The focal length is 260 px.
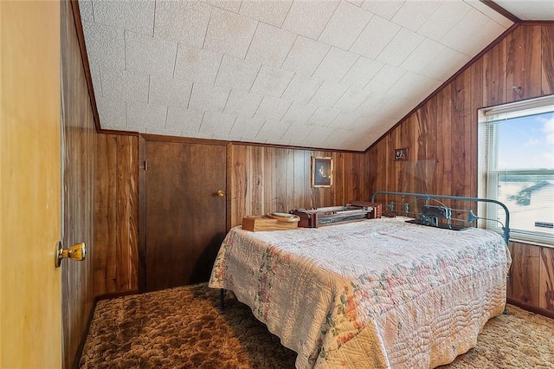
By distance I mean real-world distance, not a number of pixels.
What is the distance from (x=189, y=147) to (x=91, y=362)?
5.94ft

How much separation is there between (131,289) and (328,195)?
241 centimetres

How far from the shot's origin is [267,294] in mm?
1549

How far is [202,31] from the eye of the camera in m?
1.65

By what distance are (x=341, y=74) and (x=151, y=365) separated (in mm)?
2485

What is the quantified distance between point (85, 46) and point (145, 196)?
1332 mm

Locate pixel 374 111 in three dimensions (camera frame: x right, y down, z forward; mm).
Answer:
(1061, -797, 2842)

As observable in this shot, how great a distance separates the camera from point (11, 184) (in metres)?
0.44

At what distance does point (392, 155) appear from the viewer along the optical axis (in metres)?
3.33

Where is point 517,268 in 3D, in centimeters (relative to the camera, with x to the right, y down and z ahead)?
(213, 75, 232)

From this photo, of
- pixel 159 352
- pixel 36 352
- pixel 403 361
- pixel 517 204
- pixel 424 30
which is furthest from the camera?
pixel 517 204

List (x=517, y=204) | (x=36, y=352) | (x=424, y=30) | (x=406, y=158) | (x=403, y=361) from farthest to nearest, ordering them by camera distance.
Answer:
1. (x=406, y=158)
2. (x=517, y=204)
3. (x=424, y=30)
4. (x=403, y=361)
5. (x=36, y=352)

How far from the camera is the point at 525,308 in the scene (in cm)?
223

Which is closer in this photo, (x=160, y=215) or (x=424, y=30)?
(x=424, y=30)

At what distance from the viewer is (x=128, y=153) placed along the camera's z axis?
241 centimetres

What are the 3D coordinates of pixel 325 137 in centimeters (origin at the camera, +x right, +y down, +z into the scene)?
(57, -56, 310)

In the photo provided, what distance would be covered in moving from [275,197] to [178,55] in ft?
5.85

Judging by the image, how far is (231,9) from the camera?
5.13 feet

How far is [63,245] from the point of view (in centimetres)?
114

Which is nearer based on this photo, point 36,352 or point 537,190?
point 36,352

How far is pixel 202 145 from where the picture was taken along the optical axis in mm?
2689

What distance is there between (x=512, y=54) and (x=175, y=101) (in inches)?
117
